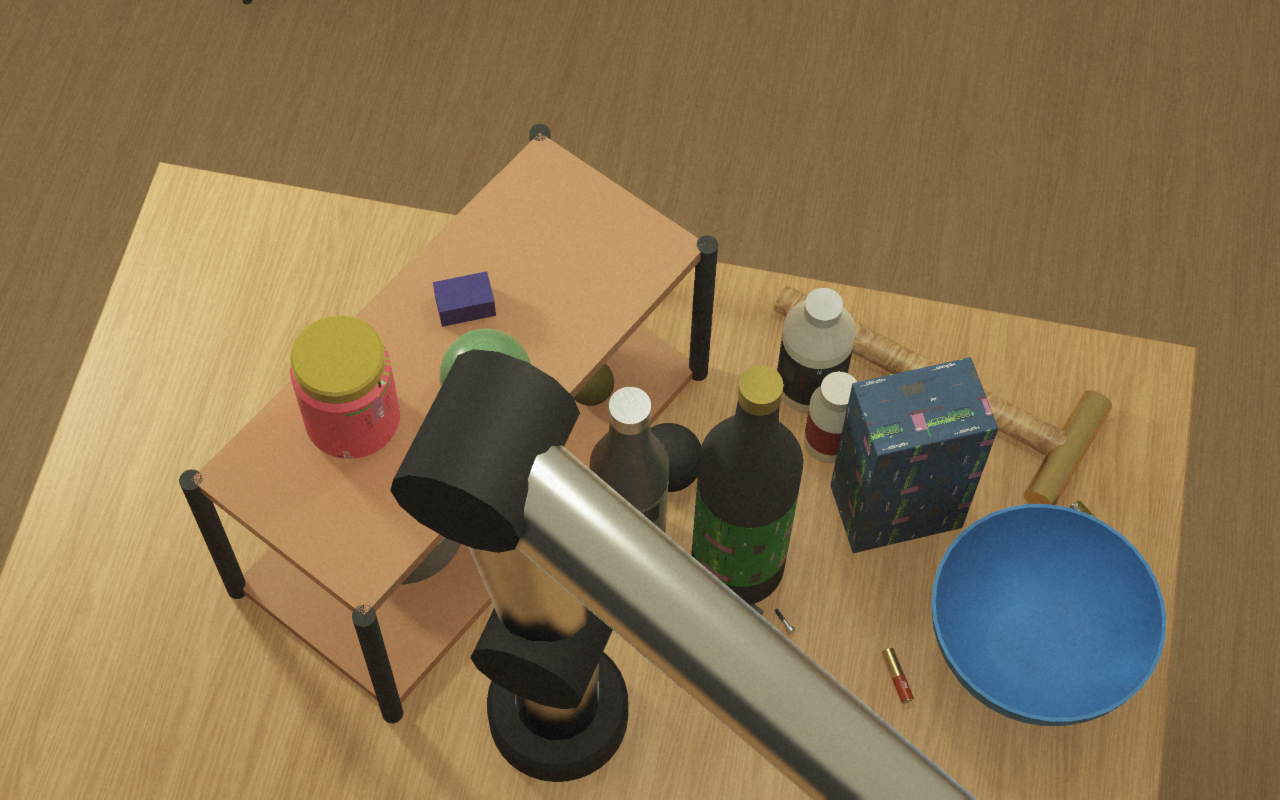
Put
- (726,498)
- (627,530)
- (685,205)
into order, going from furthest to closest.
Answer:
1. (685,205)
2. (726,498)
3. (627,530)

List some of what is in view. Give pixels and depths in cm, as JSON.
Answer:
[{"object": "box", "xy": [911, 454], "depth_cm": 148.8}, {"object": "hammer", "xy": [1007, 414], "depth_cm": 166.6}]

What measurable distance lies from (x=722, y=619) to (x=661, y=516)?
1.317ft

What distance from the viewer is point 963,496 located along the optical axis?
1.58 meters

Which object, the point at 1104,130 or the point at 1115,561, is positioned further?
the point at 1104,130

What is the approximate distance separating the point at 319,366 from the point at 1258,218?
177.5 centimetres

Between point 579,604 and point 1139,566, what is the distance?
479mm

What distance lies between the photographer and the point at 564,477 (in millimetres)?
1165

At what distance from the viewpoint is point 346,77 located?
9.400ft

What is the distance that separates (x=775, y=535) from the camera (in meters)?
1.50

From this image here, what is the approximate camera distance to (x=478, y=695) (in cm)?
157.2

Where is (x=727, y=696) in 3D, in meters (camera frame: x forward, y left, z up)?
(1.161, -0.051, -0.171)

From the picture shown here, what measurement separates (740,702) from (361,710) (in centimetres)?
49.4

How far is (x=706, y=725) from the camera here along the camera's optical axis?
1562mm

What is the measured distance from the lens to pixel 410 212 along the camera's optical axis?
70.22 inches

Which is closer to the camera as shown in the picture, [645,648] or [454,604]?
[645,648]

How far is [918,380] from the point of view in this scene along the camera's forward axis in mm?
1505

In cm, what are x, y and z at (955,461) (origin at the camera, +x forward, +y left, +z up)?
(152.0, -23.8, -4.6)
